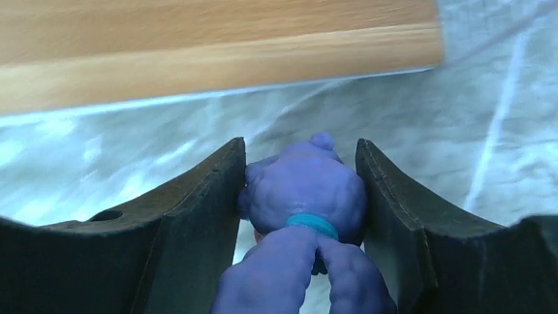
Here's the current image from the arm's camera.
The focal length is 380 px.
**Question:** from the fingertips, is the purple figurine under 0.03 metres away
a. No
b. Yes
**Answer:** a

